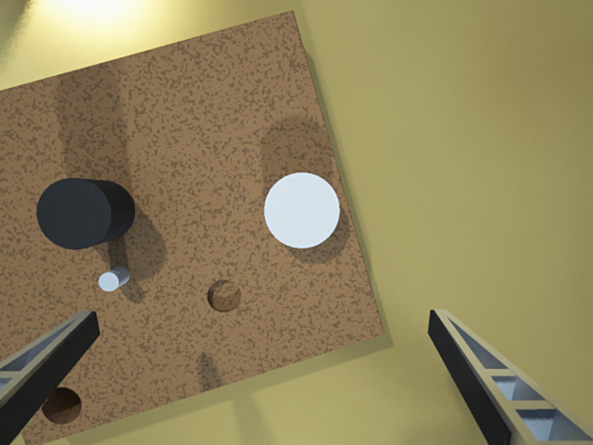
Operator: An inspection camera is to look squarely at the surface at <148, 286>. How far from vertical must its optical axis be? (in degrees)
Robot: 0
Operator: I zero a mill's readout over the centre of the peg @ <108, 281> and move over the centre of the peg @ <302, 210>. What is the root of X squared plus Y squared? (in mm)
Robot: 75
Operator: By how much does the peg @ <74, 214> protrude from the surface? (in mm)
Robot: 23
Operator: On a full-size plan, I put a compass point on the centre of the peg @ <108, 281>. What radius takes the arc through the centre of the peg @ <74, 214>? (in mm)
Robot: 26
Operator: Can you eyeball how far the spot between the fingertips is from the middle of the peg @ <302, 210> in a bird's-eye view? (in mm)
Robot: 32
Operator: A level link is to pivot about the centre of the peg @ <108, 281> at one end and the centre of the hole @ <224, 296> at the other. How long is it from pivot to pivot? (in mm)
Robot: 41
